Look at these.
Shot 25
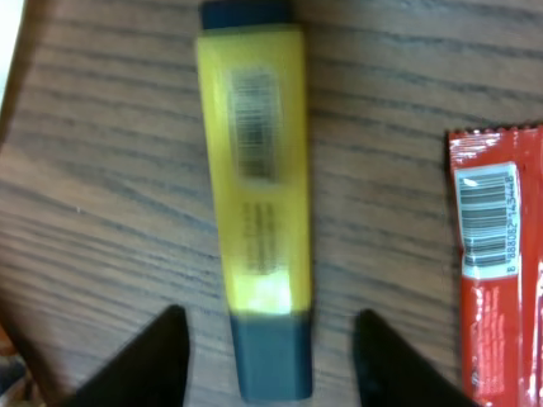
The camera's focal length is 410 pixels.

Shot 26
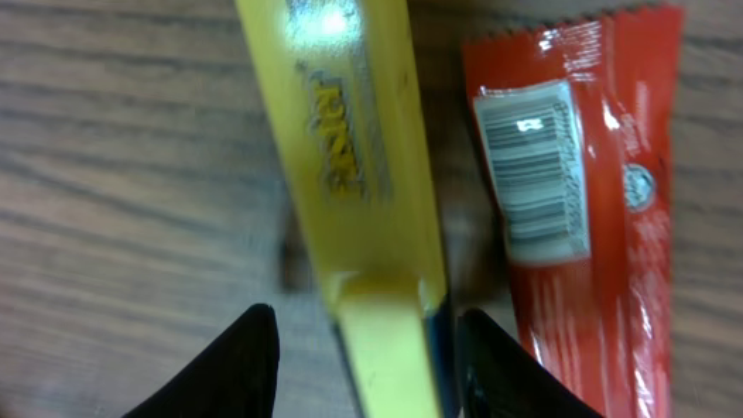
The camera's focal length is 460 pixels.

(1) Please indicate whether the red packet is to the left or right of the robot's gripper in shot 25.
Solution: Right
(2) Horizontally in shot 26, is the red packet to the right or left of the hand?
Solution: Right
